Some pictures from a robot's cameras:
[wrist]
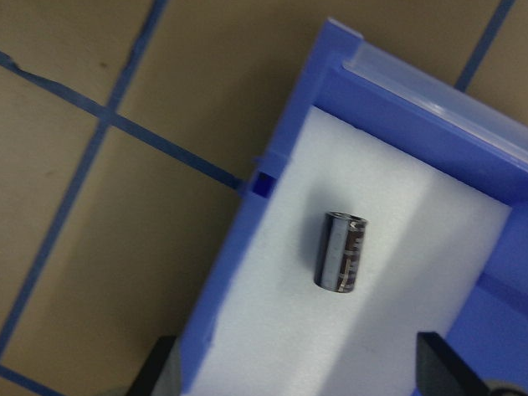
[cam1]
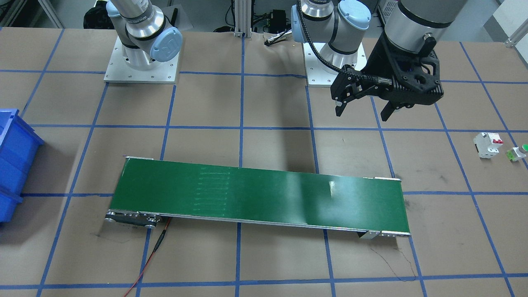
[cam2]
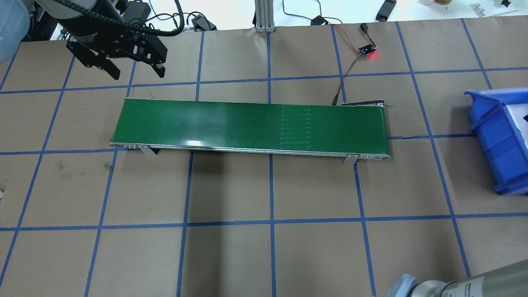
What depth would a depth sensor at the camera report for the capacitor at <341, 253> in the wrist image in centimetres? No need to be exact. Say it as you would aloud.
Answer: Twenty-nine centimetres
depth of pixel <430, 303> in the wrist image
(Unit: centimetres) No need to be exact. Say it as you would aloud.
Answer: Thirty-two centimetres
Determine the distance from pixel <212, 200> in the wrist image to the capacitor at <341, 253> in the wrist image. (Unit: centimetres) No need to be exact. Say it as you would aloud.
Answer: Eleven centimetres
